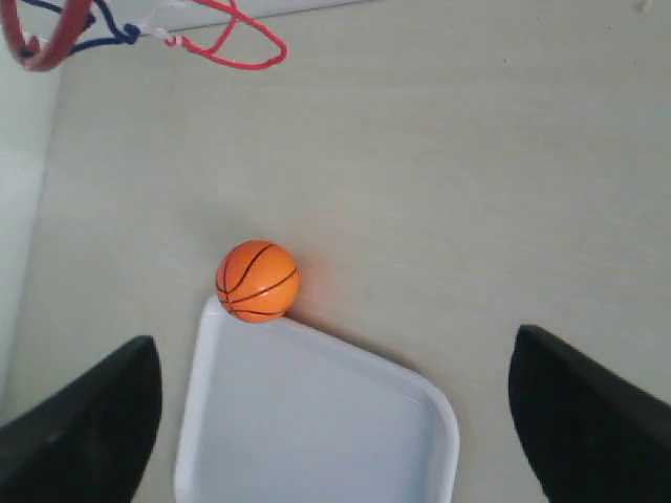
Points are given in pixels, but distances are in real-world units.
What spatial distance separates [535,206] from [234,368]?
274 mm

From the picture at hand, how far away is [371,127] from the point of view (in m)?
0.343

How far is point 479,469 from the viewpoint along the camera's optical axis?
26.4cm

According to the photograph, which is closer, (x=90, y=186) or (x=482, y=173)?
(x=482, y=173)

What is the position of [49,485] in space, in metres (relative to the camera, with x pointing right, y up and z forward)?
(-0.041, -0.037, 0.075)

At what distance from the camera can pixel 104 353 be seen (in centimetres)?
60.9

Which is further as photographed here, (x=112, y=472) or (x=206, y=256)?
(x=206, y=256)

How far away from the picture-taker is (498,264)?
26.9 cm

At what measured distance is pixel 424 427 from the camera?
0.942ft

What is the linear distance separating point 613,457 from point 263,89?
401 mm

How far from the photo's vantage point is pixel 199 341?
450mm

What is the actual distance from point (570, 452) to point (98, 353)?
62.9 centimetres

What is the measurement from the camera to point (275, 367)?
0.385m

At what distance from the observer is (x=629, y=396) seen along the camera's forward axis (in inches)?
3.39

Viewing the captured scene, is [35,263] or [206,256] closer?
[206,256]

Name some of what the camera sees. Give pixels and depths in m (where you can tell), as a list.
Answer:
- hoop (50, 46)
- orange ball (257, 279): 0.325 m
- white tray (316, 420): 0.350 m

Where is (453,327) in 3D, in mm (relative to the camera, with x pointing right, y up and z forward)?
(65, -53, 283)

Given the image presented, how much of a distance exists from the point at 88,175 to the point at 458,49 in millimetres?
576
